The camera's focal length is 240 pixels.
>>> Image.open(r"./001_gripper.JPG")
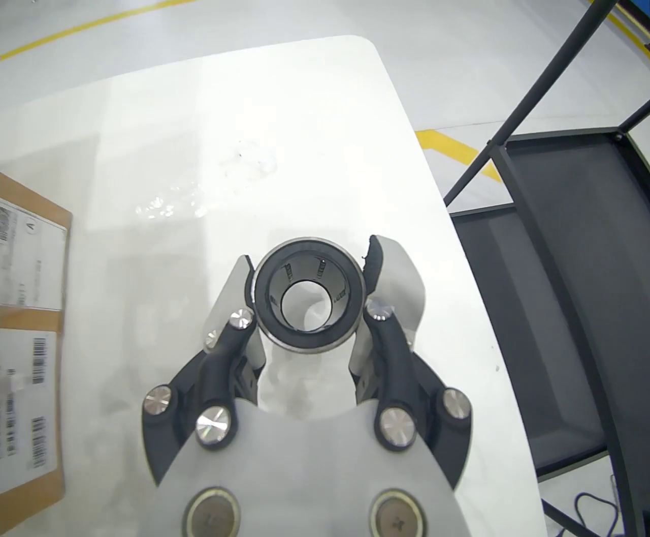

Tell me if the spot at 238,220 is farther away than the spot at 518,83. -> no
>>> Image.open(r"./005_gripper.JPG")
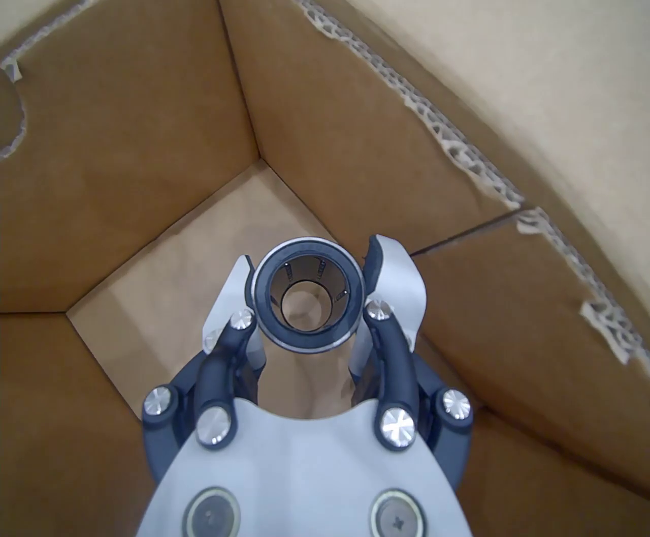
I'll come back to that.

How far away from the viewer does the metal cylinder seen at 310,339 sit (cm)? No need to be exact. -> Roughly 10 cm from the viewpoint.
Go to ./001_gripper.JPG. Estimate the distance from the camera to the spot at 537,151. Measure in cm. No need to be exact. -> The camera is 47 cm from the spot at 537,151.
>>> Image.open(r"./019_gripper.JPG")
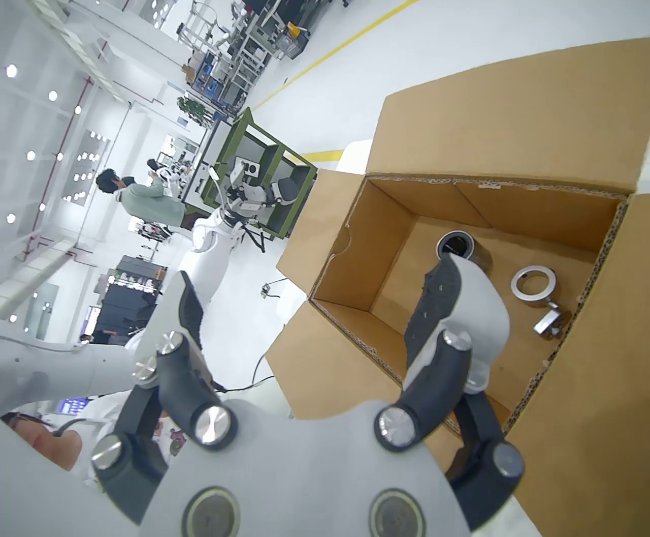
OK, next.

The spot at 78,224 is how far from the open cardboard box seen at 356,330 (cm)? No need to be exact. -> Roughly 726 cm in a straight line.
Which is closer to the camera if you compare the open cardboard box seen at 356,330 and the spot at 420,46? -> the open cardboard box seen at 356,330
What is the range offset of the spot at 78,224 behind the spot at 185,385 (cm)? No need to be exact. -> It's 506 cm deeper.
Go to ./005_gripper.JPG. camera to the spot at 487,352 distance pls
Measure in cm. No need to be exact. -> That's 14 cm.
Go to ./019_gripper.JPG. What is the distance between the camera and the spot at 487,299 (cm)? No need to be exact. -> Looks like 8 cm.
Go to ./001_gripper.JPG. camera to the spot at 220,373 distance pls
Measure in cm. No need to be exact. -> It's roughly 7 cm from the lens.
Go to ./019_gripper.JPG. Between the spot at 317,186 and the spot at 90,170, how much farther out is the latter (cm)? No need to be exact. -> The spot at 90,170 is 462 cm farther back.
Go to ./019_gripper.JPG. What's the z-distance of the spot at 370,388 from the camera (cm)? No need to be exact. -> Looks like 27 cm.
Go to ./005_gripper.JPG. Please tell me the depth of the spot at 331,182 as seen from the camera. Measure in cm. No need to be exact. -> 14 cm.
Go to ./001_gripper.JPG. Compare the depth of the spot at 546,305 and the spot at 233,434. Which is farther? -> That's the spot at 546,305.
